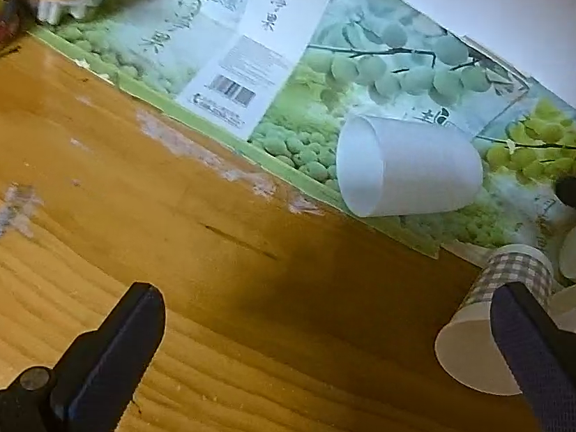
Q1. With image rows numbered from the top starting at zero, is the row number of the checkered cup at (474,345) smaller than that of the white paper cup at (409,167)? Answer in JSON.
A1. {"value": "no"}

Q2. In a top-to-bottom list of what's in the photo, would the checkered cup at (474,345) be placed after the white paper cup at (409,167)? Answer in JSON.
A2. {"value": "yes"}

